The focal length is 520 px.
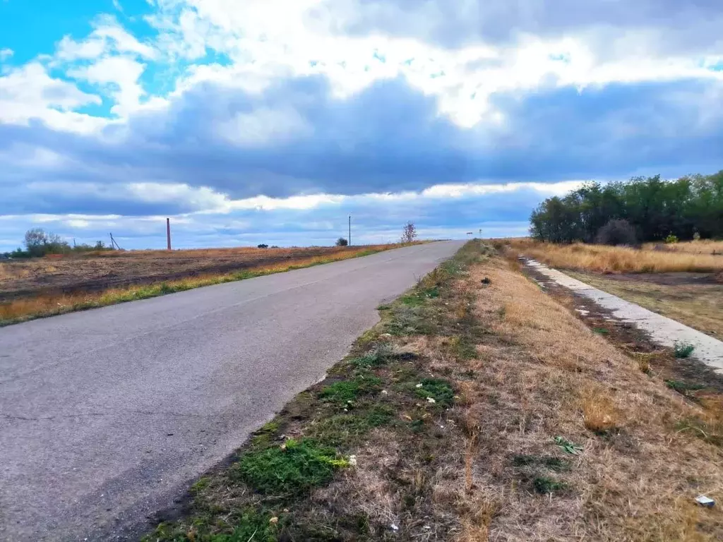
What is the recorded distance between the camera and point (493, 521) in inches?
128

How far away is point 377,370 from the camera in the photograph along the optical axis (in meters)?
6.63

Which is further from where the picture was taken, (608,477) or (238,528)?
(608,477)

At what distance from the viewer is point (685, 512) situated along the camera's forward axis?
136 inches

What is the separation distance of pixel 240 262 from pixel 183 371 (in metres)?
33.8

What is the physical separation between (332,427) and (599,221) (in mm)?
75797

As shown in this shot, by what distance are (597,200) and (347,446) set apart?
7736cm

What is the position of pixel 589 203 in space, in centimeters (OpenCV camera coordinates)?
(3170, -939, 7281)

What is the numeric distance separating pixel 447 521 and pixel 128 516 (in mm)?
1968

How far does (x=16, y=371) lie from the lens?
6500 millimetres

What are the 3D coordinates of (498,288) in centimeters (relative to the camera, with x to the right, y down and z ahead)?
(431, 54, 1642)

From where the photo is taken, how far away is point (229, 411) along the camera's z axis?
16.7ft

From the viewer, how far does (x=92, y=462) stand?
12.8ft

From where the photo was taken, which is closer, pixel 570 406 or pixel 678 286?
pixel 570 406

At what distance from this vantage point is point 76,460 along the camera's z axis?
13.0ft

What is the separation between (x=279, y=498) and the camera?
3426mm

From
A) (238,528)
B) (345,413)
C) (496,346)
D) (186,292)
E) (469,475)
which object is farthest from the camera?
(186,292)

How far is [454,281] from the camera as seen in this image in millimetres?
17672

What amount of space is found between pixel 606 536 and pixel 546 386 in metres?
3.07

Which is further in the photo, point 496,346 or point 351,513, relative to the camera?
point 496,346

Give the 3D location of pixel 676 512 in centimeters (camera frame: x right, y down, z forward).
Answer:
(207, 158, 343)

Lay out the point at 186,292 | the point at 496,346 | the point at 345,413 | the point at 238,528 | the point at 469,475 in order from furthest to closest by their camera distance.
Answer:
1. the point at 186,292
2. the point at 496,346
3. the point at 345,413
4. the point at 469,475
5. the point at 238,528

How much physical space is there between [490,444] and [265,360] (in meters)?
3.62
